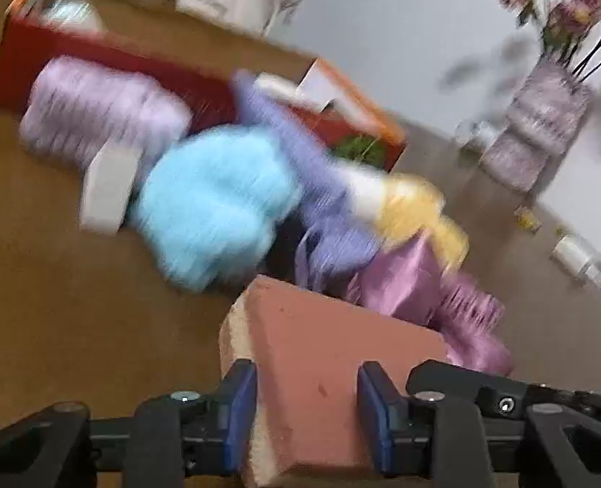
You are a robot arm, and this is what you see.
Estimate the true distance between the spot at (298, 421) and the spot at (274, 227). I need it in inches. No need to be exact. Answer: 6 in.
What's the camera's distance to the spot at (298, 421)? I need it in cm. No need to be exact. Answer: 15 cm.
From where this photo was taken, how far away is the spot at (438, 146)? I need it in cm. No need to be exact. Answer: 90 cm.
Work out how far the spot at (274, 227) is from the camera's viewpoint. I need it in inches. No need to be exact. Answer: 11 in.
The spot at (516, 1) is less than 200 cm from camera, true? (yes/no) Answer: Yes.
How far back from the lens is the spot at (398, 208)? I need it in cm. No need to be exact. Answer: 38 cm.
